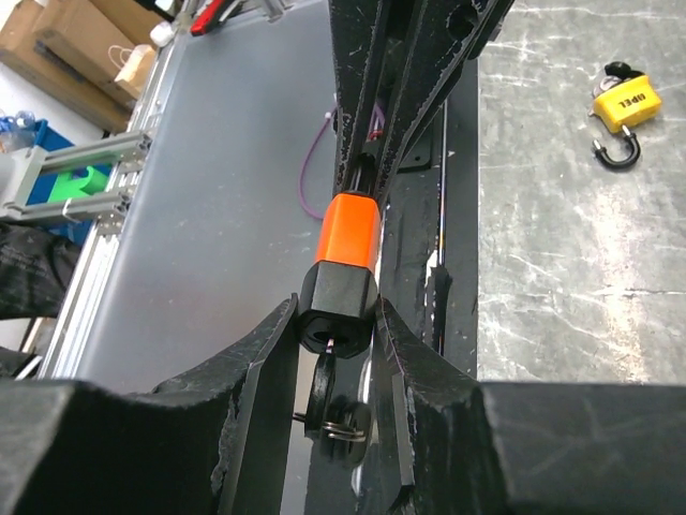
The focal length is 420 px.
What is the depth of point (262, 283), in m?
0.51
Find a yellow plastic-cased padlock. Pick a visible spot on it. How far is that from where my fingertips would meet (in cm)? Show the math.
Where the fingertips would meet: pixel (335, 307), depth ≈ 14.9 cm
Yellow plastic-cased padlock: pixel (632, 102), depth ≈ 39.5 cm
Forward = object depth - fingertip depth = 39.5 - 14.9 = 24.6 cm
Right of the fingertips ≈ 27.3 cm
Down from the fingertips ≈ -16.3 cm
Straight-line distance = √(forward² + right² + down²) = √(24.6² + 27.3² + (-16.3)²) = 40.2 cm
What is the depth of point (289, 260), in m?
0.51
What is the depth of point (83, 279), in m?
0.66
